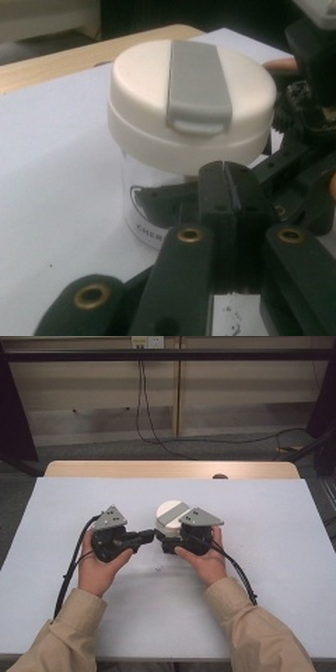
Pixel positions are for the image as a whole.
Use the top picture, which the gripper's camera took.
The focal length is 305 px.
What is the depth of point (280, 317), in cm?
6.9
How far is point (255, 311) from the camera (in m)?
0.18
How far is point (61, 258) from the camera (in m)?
0.19
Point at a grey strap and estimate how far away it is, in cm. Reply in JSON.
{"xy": [198, 84], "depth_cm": 13.0}
